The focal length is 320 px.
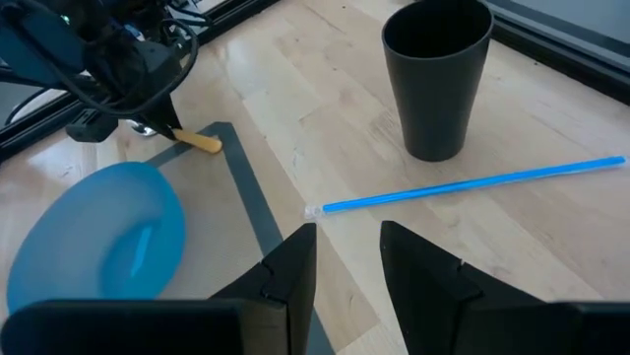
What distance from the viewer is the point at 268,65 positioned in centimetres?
49.2

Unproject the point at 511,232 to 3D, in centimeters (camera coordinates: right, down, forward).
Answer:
(16.0, 4.3, 26.0)

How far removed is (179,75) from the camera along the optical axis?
35.5 cm

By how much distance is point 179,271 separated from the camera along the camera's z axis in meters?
0.33

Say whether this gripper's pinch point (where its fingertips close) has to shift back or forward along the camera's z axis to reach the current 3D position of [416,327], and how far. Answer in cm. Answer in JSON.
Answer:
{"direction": "back", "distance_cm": 3.3}

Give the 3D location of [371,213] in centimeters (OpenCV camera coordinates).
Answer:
(5.3, 3.2, 30.5)

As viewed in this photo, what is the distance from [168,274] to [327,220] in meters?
0.16

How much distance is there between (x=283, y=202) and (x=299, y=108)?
13.9 cm

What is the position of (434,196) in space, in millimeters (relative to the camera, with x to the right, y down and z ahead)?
(110, 16, 296)

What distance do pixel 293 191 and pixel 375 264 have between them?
11.9 cm

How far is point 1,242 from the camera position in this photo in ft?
1.45

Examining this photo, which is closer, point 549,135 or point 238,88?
point 549,135

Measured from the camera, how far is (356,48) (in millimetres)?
452

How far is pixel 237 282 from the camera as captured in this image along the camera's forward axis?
0.07 m

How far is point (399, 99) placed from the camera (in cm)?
26.8

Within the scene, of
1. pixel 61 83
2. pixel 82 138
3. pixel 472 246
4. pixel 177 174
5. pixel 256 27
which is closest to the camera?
pixel 472 246

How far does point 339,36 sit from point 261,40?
14.2 centimetres

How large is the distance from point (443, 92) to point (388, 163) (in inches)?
4.29

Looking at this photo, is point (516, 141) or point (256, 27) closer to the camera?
point (516, 141)

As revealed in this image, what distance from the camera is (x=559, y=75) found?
1.074 ft

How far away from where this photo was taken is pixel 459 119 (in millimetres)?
268

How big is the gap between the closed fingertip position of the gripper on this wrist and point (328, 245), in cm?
19.6

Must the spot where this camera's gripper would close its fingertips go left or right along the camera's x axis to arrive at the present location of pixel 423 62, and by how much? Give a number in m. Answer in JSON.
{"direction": "right", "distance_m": 0.062}

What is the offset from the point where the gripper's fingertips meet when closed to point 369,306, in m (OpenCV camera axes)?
(0.033, 0.085, 0.151)

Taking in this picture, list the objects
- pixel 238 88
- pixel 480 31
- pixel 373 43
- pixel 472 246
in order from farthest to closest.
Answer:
1. pixel 238 88
2. pixel 373 43
3. pixel 472 246
4. pixel 480 31

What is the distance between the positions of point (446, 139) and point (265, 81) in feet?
0.95

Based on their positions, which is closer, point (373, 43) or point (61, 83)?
point (61, 83)
